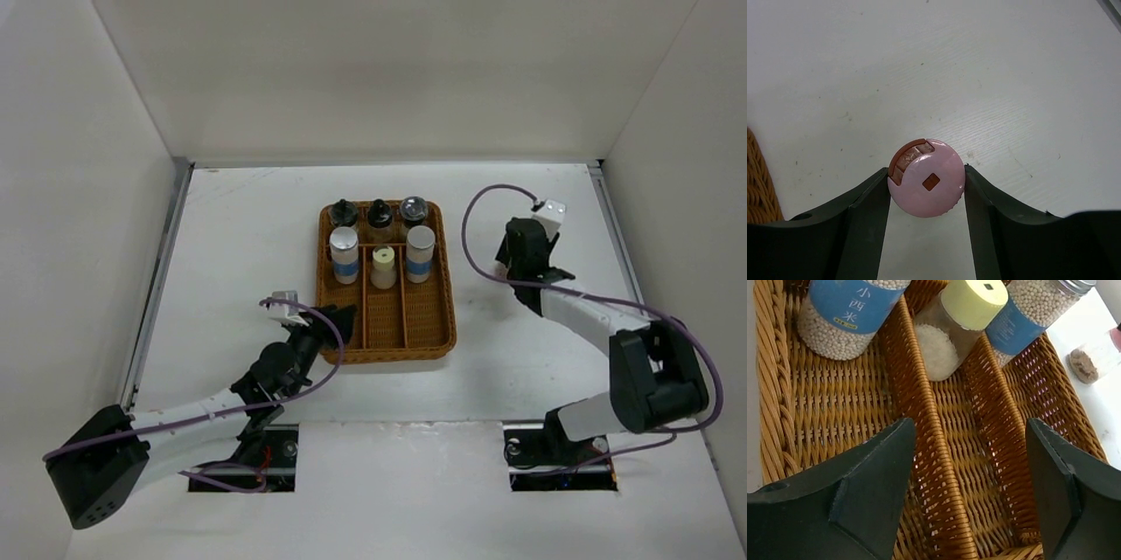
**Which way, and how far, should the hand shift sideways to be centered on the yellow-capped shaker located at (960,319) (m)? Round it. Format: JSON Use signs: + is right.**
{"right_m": -0.01}

